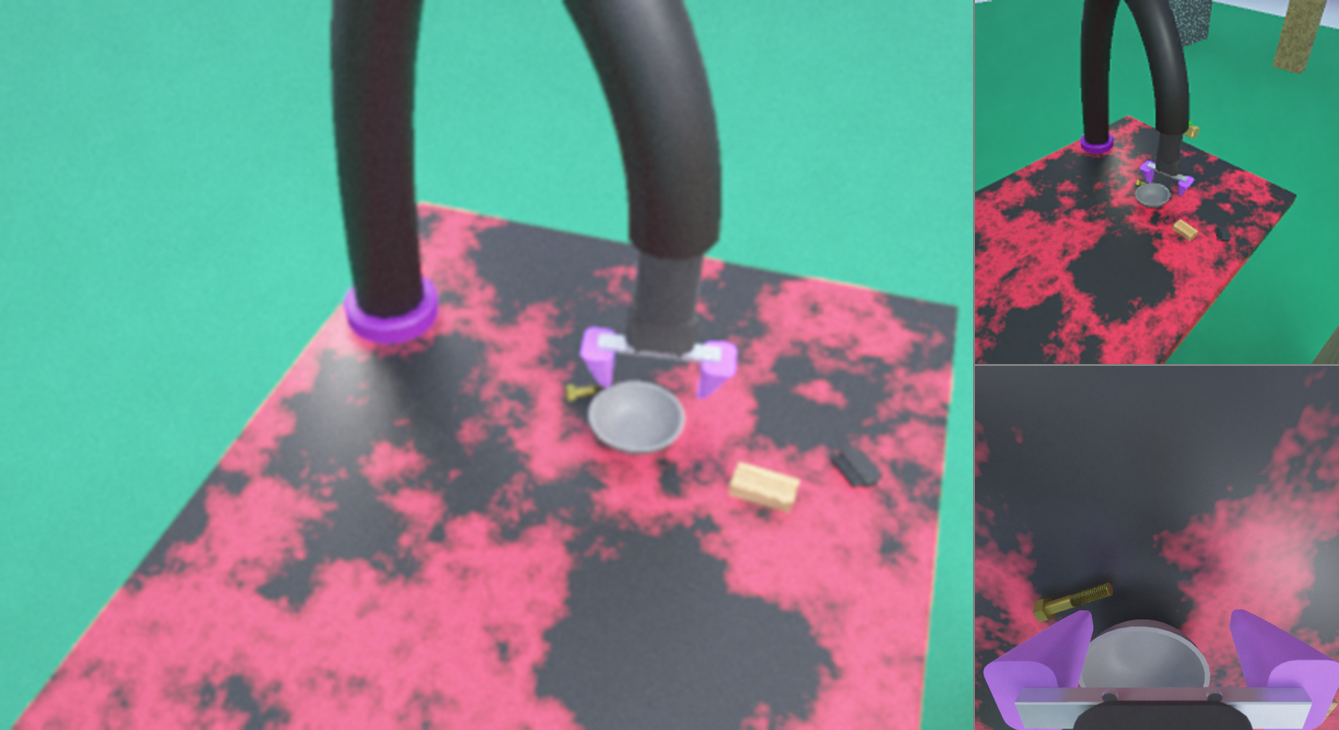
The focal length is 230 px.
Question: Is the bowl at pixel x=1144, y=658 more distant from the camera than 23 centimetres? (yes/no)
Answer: no

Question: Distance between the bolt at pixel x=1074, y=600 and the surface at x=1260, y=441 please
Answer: about 12.5 centimetres

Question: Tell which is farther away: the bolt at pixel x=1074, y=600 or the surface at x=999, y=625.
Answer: the surface at x=999, y=625

